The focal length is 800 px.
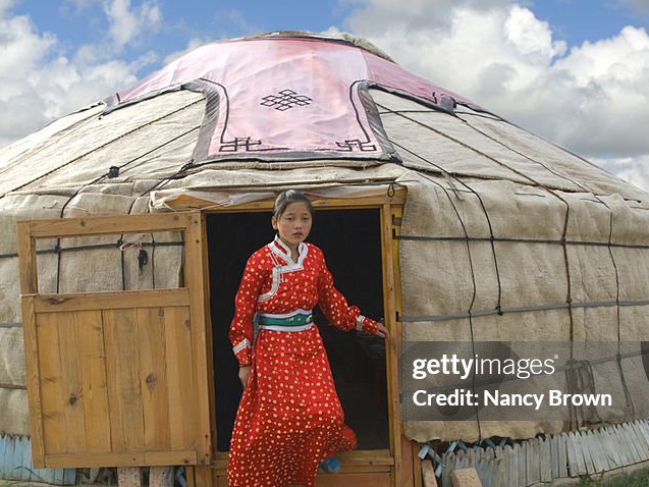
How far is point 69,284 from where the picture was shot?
4.04 metres

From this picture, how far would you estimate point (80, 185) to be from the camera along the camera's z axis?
166 inches

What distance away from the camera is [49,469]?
3.96 m

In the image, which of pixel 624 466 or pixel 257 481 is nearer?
pixel 257 481

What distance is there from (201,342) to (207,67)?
8.33ft

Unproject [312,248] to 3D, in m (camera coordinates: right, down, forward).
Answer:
(-0.06, 0.02, 3.62)

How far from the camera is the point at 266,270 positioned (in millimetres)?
3484

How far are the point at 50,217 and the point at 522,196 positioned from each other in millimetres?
2484

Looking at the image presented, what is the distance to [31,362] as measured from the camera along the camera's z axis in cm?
377

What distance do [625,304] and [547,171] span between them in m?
0.90

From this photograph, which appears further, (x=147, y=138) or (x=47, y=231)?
(x=147, y=138)

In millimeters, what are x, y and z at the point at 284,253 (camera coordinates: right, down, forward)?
(-176, 43, 3509)

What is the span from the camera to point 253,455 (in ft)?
11.5

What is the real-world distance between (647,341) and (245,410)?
8.58 ft

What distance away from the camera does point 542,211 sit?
14.1ft

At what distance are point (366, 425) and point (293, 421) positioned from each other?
5.74ft

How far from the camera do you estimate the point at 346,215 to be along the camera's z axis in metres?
6.73

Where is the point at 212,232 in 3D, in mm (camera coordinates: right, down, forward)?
(-881, -84, 6228)

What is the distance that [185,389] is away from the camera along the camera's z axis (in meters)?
3.76

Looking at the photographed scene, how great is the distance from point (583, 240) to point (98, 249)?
2649 mm

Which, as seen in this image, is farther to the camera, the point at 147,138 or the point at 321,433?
the point at 147,138
